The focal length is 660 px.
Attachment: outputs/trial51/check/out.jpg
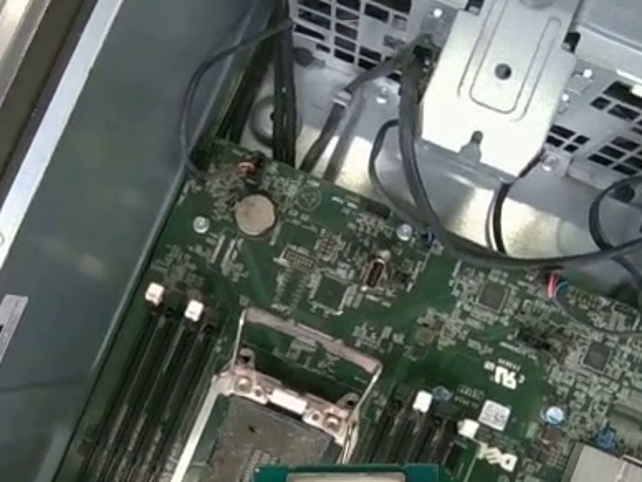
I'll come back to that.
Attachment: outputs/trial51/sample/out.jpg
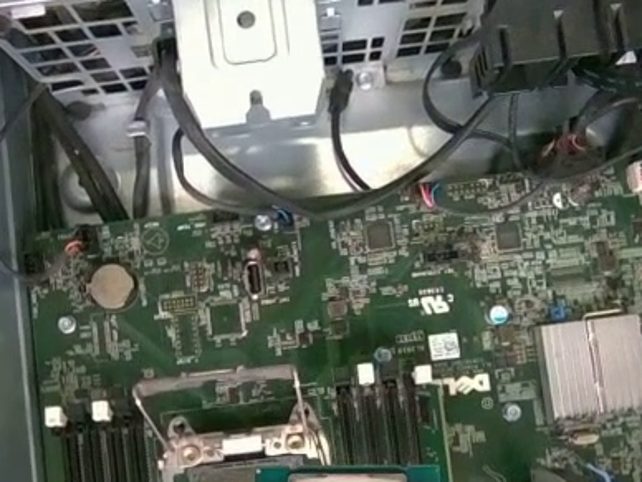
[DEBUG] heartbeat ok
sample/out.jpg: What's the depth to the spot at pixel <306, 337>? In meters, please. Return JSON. {"result_m": 0.294}
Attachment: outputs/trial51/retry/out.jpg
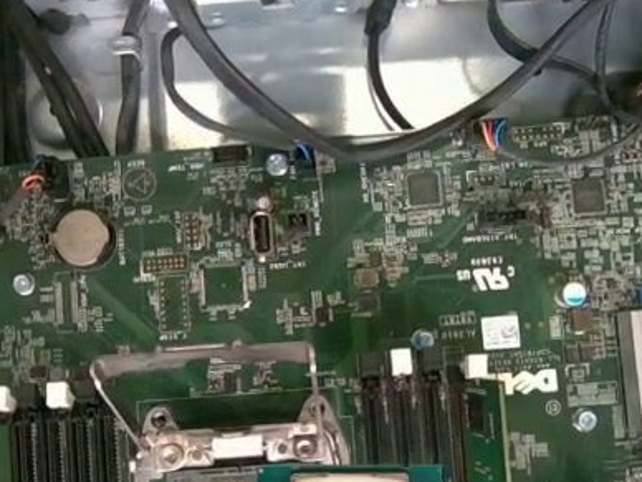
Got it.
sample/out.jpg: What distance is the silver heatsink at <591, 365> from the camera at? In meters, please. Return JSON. {"result_m": 0.283}
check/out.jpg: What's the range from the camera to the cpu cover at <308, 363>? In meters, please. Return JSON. {"result_m": 0.317}
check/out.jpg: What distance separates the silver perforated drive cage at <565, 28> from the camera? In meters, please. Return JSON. {"result_m": 0.257}
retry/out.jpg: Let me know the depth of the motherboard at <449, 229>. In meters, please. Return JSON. {"result_m": 0.236}
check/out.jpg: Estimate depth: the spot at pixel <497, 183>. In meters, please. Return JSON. {"result_m": 0.343}
